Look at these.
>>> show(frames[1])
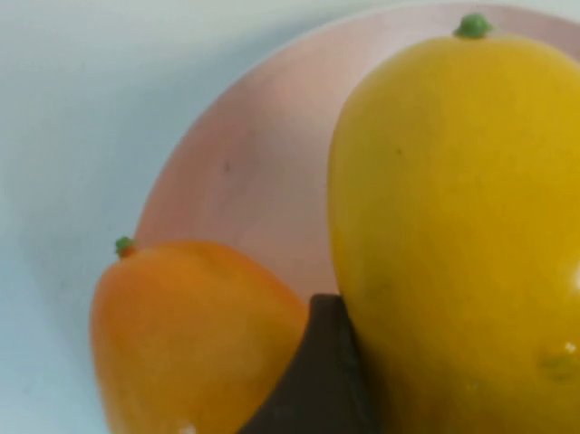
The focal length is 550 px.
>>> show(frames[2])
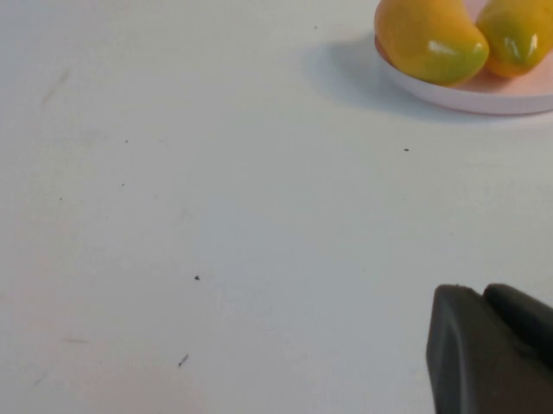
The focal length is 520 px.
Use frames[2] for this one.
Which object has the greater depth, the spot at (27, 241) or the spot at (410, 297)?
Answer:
The spot at (27, 241) is more distant.
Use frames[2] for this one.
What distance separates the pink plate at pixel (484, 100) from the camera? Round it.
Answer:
Around 0.33 metres.
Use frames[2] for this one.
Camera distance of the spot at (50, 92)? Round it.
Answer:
About 0.40 metres from the camera.
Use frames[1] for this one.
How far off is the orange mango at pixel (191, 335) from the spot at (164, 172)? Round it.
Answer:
Roughly 0.06 metres in a straight line.
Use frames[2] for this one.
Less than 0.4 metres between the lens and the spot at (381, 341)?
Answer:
Yep.
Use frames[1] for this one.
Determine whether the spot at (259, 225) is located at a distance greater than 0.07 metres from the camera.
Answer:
Yep.
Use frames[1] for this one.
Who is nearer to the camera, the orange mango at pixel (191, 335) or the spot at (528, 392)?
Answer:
The spot at (528, 392), it seems.
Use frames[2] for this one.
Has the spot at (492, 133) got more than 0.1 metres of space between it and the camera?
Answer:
Yep.
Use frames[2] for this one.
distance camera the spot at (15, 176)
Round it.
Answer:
The camera is 0.33 metres from the spot at (15, 176).
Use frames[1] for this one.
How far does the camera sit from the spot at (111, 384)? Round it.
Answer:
Looks like 0.14 metres.
